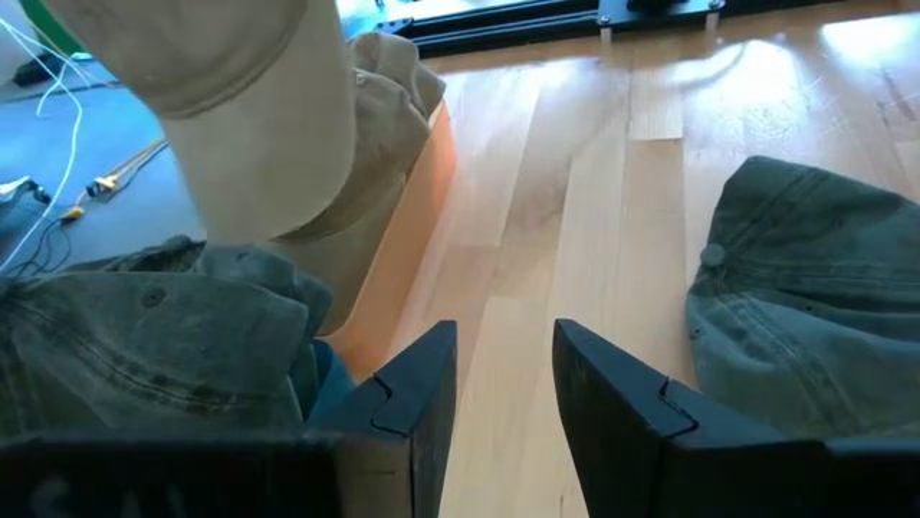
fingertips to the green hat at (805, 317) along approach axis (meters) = 0.123
